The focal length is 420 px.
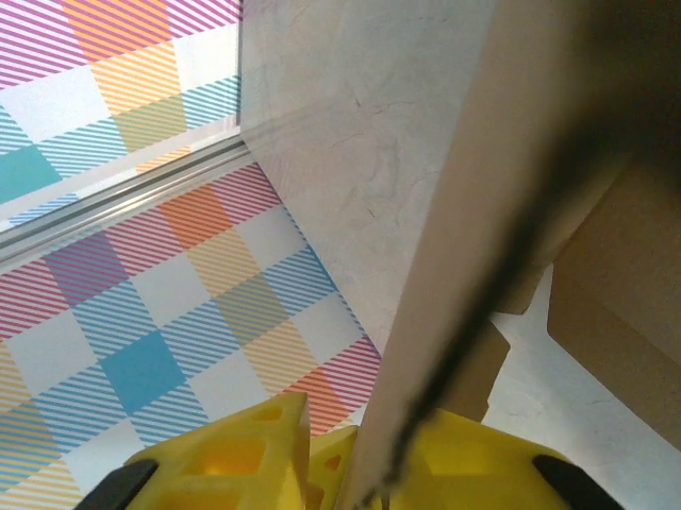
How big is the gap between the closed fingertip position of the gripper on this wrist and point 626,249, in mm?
169

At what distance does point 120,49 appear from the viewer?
41.7 centimetres

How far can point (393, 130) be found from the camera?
1.075 feet

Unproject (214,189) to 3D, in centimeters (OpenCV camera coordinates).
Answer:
(-19.9, -11.0, 68.7)

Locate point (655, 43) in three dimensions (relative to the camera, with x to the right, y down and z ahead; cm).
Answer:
(11.7, -7.8, 15.1)

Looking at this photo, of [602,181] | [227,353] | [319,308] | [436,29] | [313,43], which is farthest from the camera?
[319,308]

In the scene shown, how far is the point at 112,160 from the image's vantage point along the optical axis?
0.568 m

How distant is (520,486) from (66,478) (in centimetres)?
65.5

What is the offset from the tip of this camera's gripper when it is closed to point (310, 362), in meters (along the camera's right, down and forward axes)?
(-0.041, 0.129, 0.551)

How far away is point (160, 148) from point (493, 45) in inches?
20.61

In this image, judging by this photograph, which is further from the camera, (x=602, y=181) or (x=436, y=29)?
(x=436, y=29)

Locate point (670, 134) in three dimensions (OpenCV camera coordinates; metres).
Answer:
(0.128, -0.047, 0.158)

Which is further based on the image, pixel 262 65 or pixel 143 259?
pixel 143 259

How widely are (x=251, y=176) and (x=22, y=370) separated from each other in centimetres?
42.8

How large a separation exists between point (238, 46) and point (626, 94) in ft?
1.493

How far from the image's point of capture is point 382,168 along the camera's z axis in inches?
14.47

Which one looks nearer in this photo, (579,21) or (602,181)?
(579,21)

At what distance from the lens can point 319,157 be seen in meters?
0.461

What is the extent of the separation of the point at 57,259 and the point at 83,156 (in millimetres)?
173

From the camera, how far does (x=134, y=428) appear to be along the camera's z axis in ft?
1.858

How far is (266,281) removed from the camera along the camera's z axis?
66.5 centimetres

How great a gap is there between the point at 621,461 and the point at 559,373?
0.071m

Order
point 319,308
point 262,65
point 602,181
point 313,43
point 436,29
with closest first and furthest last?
point 602,181
point 436,29
point 313,43
point 262,65
point 319,308

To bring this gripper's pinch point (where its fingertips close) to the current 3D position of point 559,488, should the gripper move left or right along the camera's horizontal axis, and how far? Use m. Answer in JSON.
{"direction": "right", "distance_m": 0.029}

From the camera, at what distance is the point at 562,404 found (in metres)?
0.316

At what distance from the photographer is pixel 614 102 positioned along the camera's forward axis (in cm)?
16.2

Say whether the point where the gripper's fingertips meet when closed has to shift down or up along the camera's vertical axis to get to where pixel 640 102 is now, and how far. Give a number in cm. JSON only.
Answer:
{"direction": "up", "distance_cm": 9.4}
